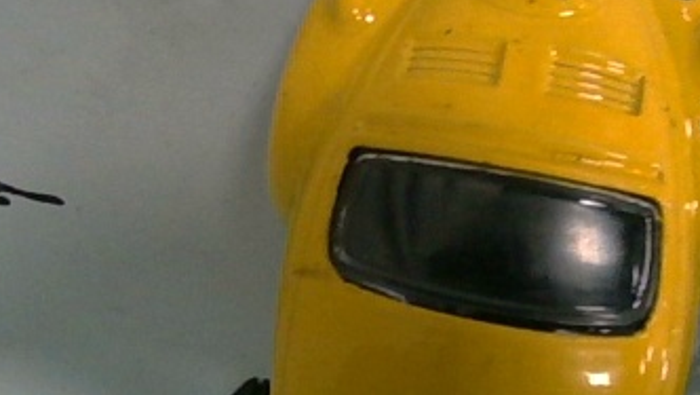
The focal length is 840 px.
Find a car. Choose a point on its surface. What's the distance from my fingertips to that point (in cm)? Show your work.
Where the fingertips would meet: at (477, 384), depth ≈ 10.2 cm
Car: at (519, 136), depth ≈ 6.8 cm
Ahead = object depth − fingertip depth = 6.8 − 10.2 = -3.4 cm
Right of the fingertips ≈ 0.0 cm
Down from the fingertips ≈ -2.7 cm
Total distance = √(ahead² + right² + down²) = √((-3.4)² + 0.0² + (-2.7)²) = 4.3 cm
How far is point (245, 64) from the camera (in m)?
0.102
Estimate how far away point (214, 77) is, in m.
0.104
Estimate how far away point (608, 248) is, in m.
0.068
